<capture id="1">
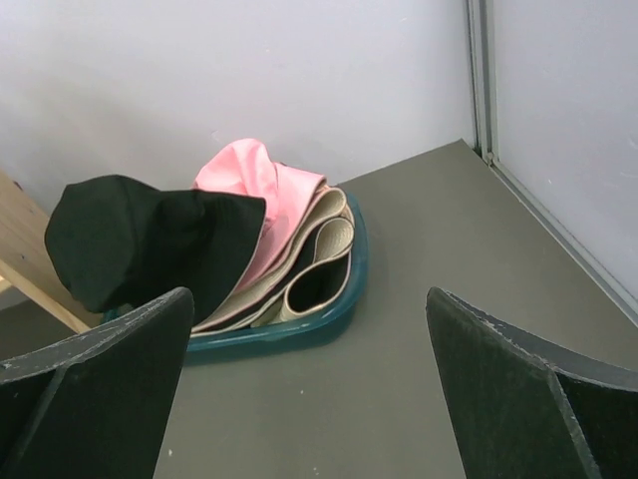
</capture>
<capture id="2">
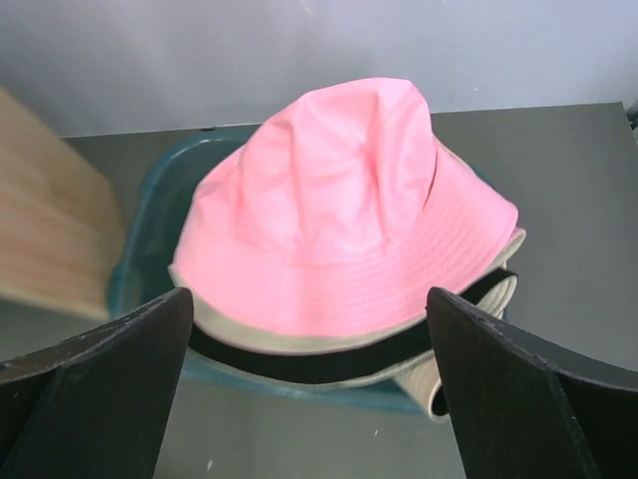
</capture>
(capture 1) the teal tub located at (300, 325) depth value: 41.3 centimetres
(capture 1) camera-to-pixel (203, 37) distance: 54.1 centimetres
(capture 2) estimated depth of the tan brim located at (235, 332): 35.3 centimetres
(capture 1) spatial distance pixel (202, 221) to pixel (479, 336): 34.2 centimetres
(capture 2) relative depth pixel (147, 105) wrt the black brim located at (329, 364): 15.4 centimetres
